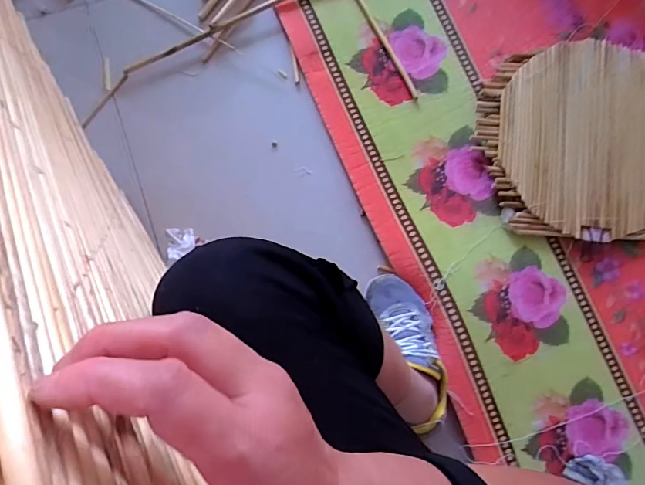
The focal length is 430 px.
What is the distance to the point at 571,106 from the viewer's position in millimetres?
701

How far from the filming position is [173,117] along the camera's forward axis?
29.77 inches

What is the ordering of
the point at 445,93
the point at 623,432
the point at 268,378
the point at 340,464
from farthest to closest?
the point at 445,93
the point at 623,432
the point at 340,464
the point at 268,378

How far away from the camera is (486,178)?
2.283 ft

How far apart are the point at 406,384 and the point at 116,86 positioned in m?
0.67

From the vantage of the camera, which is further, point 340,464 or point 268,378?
point 340,464

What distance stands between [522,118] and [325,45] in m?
0.35

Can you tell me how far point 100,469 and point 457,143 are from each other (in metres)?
0.68

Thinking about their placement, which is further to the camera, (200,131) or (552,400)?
(200,131)

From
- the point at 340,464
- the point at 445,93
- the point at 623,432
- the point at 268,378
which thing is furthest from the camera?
the point at 445,93

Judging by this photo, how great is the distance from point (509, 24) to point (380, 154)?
33.7 centimetres

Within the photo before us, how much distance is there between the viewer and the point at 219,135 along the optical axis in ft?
2.47

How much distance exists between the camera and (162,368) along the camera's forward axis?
5.48 inches

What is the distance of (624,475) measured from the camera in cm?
58.5

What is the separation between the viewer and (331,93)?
74.3cm

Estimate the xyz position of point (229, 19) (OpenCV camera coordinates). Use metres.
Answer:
(-0.157, -0.378, 0.773)

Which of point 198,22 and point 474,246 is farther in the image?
point 198,22

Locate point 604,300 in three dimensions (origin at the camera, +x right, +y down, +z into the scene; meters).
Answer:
(0.446, 0.092, 0.654)

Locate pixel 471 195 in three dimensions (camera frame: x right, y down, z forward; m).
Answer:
(0.242, -0.075, 0.693)

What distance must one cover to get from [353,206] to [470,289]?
8.90 inches

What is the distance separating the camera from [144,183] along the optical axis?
28.88 inches

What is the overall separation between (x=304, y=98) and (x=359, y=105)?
3.68 inches

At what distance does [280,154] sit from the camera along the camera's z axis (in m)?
0.74
